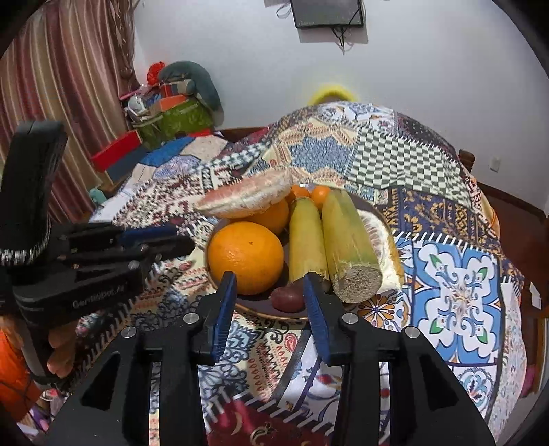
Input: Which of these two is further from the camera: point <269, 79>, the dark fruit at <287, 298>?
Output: Point <269, 79>
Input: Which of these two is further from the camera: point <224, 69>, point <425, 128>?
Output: Point <224, 69>
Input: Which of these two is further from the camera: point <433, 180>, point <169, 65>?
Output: Point <169, 65>
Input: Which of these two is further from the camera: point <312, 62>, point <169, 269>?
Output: Point <312, 62>
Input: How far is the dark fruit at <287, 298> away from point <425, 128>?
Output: About 564 mm
